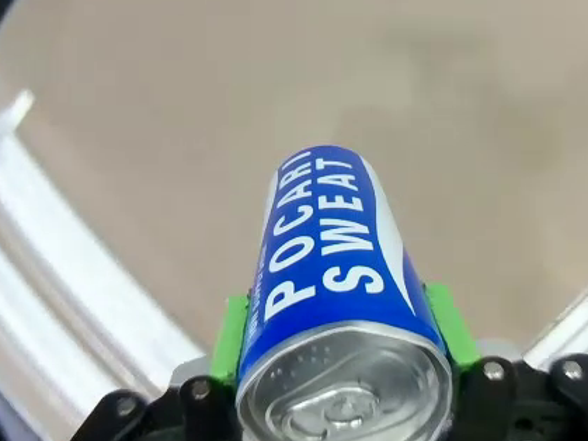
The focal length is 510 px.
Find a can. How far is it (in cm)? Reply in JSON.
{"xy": [344, 378], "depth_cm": 10.9}
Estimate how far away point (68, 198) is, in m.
0.455
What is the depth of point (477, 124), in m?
0.394
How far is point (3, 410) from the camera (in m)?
1.496
